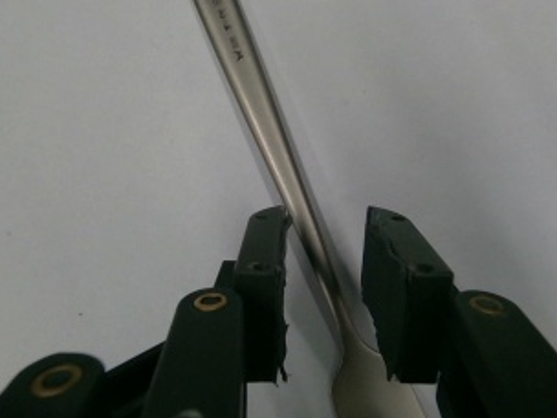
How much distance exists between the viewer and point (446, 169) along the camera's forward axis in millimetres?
121

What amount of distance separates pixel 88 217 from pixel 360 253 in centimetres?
8.0

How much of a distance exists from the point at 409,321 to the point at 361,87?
0.262 feet

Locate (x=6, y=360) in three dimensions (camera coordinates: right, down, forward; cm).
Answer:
(-7.8, 4.3, 11.5)

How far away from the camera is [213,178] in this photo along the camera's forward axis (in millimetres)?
121

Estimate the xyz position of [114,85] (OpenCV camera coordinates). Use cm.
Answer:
(-5.1, -3.9, 12.6)

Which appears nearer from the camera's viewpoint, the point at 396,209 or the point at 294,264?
the point at 294,264

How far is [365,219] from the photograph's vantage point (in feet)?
0.390

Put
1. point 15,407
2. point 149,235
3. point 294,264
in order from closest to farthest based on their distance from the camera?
point 15,407
point 294,264
point 149,235

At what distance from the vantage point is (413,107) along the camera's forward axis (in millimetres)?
124

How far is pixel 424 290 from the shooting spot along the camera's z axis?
0.069 meters

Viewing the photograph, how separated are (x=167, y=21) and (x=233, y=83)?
0.100 ft

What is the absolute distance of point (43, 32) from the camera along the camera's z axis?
12.8 cm

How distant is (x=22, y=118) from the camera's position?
12.4 centimetres

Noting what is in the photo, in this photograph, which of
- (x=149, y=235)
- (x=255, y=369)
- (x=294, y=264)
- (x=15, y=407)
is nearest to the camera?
(x=15, y=407)

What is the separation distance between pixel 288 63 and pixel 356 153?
0.117 ft

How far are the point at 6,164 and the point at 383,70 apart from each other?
0.395 feet

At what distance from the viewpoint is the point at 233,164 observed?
122mm

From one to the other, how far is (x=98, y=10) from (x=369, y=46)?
0.088 metres

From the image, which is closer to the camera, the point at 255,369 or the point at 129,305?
the point at 255,369

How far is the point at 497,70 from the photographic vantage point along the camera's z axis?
125mm

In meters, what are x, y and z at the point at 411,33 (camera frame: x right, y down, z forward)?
(0.043, -0.056, 0.127)
